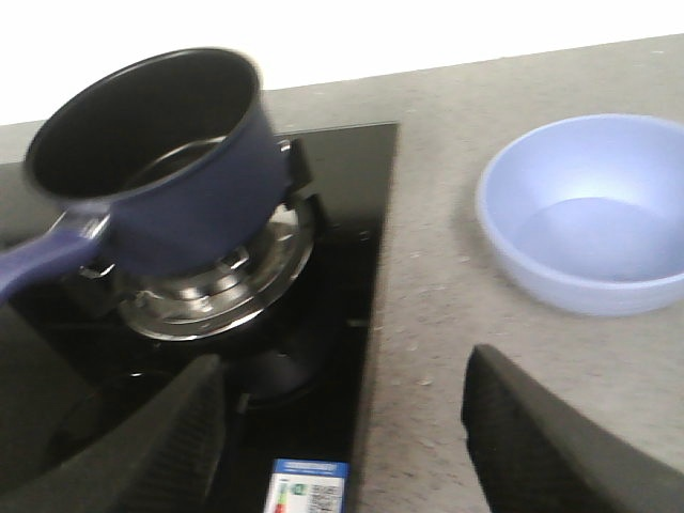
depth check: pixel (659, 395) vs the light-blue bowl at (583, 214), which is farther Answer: light-blue bowl at (583, 214)
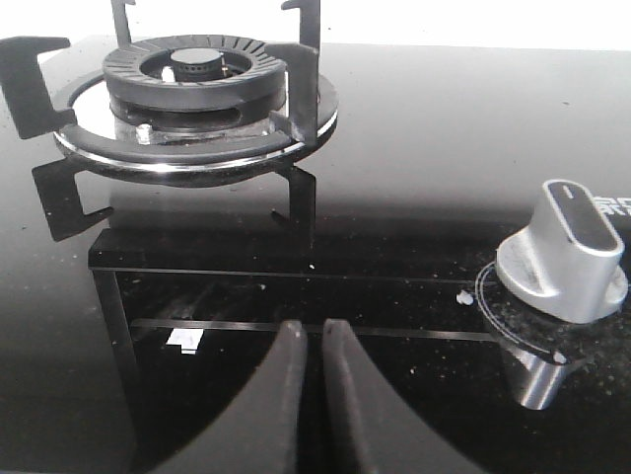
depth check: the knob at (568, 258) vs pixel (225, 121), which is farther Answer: pixel (225, 121)
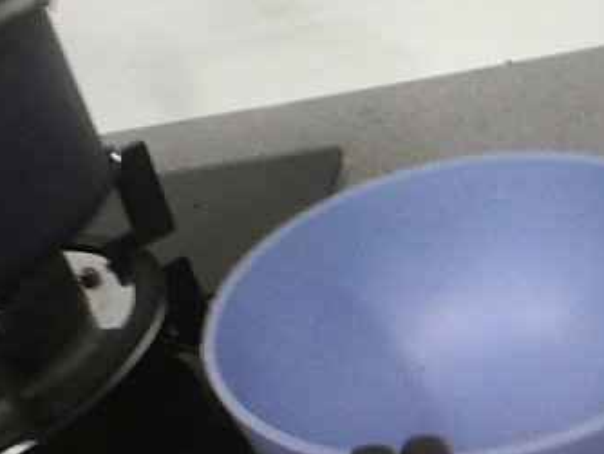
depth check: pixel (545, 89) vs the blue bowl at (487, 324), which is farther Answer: pixel (545, 89)
